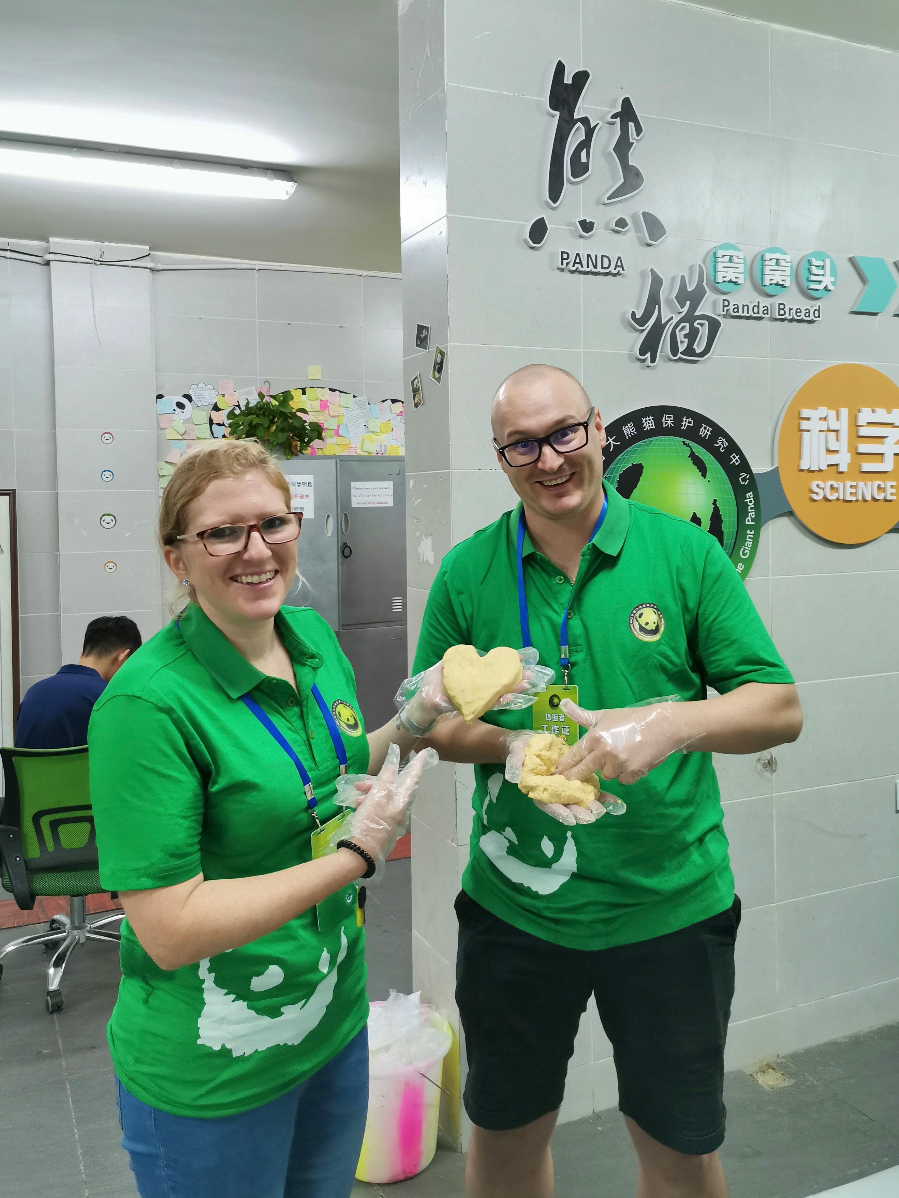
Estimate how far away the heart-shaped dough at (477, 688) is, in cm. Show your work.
Edges: (443, 680), (521, 680)
Actual size ≈ 12.1 cm
Size in pixels = 521 - 443 = 78 px
Focal length ≈ 940 px
Depth = focal length · actual size / size in pixels = 940 · 12.1 / 78 = 145.8 cm
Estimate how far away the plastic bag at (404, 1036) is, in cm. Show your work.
Edges: (391, 989), (391, 1071)
Actual size ≈ 20.5 cm
Size in pixels = 1071 - 989 = 82 px
Depth = focal length · actual size / size in pixels = 940 · 20.5 / 82 = 235.0 cm
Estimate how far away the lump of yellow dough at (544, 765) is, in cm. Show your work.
Edges: (518, 783), (599, 783)
Actual size ≈ 12.0 cm
Size in pixels = 599 - 518 = 81 px
Depth = focal length · actual size / size in pixels = 940 · 12.0 / 81 = 139.3 cm
